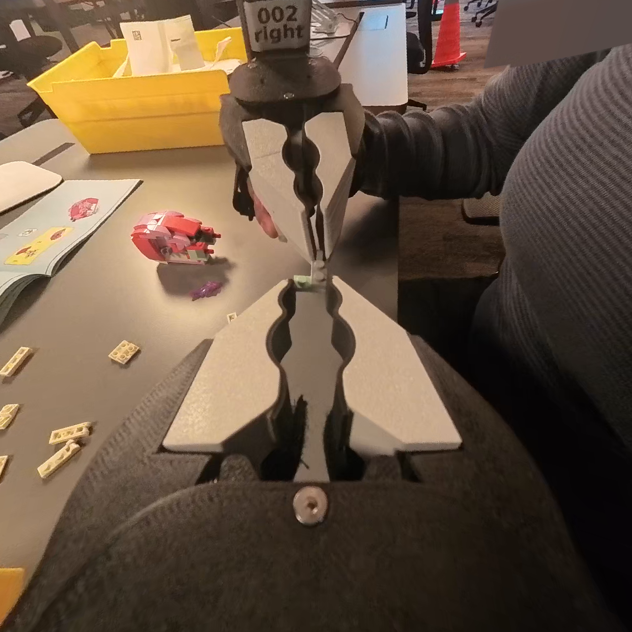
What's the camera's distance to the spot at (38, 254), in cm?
~30.4 cm
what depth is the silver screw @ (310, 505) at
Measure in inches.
~2.1 in
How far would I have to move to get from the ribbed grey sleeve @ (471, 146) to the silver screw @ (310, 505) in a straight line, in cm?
~36.0 cm
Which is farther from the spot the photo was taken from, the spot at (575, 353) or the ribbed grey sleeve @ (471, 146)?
The ribbed grey sleeve @ (471, 146)
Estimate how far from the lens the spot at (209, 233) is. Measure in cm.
~27.8 cm
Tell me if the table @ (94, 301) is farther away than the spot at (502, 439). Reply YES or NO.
YES
